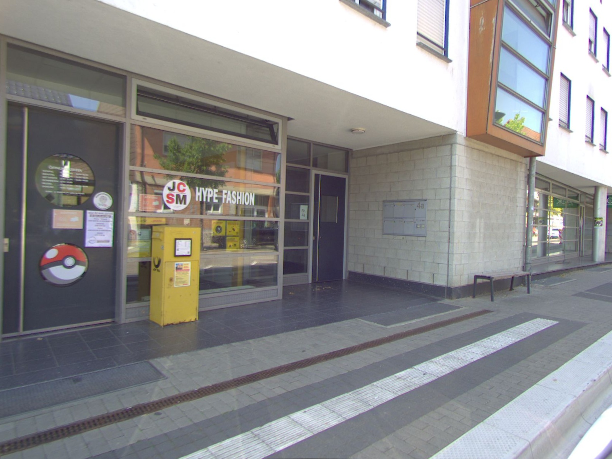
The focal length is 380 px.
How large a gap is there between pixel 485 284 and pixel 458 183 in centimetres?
221

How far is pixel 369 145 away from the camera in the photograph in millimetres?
8614

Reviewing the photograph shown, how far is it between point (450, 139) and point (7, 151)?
6.68m

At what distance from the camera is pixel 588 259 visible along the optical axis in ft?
47.2

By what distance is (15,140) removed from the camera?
411 centimetres

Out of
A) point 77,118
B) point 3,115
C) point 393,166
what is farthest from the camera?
point 393,166

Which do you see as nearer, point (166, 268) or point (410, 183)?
point (166, 268)

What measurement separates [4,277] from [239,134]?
3.40 meters

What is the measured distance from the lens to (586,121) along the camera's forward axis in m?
11.9

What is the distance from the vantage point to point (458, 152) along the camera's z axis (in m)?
7.01

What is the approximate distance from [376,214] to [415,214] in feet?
3.35

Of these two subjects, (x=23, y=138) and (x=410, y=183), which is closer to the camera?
(x=23, y=138)

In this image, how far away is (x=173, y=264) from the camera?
4.80 m

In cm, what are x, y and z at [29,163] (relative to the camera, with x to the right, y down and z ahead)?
(-295, -68, 409)

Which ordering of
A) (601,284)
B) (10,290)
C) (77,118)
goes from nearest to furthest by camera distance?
(10,290)
(77,118)
(601,284)

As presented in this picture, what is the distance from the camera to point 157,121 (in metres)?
5.00

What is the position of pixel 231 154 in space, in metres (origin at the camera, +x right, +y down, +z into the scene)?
(-1.43, -1.39, 7.32)

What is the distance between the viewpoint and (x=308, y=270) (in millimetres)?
8214

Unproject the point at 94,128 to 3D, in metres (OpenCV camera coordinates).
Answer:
(-2.54, -1.17, 4.59)

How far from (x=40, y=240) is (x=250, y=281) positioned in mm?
3629

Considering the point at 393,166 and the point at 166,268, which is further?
the point at 393,166

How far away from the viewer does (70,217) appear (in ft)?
14.8

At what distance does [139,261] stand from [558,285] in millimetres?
9252
